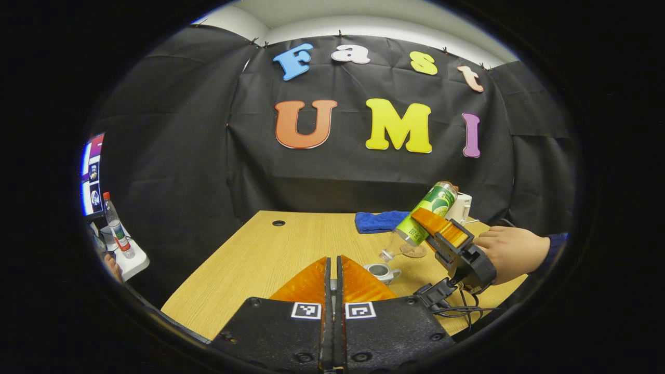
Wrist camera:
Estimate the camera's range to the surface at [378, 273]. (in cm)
Approx. 27.2 cm.
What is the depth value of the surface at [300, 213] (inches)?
Approx. 30.0 in.
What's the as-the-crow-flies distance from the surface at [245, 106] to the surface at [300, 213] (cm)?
Approx. 71.7 cm.
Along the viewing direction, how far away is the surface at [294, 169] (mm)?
Approx. 755 mm.
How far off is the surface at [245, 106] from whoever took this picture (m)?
Approx. 0.700 m.
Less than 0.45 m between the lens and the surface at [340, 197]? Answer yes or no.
No.
